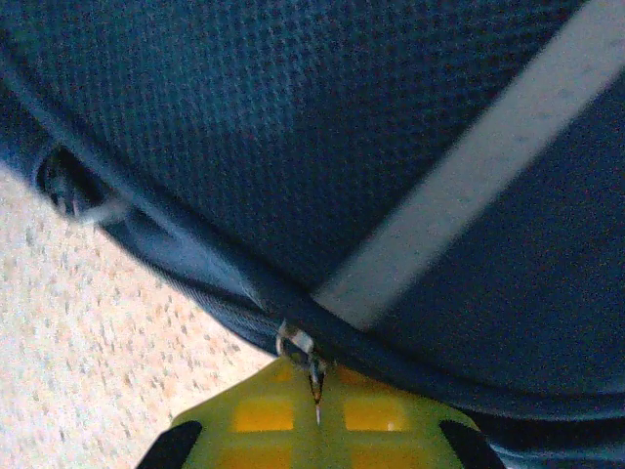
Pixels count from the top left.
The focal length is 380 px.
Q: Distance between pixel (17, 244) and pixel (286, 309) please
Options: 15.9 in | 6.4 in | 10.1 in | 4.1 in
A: 6.4 in
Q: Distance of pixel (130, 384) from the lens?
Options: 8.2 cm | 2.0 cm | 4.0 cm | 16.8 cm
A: 16.8 cm
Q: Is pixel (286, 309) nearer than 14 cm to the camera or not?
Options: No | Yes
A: Yes
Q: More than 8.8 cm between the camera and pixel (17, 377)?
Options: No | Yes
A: Yes
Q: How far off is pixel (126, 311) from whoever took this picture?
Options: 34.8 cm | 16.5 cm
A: 16.5 cm
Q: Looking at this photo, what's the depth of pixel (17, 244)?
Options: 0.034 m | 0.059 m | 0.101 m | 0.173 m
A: 0.173 m
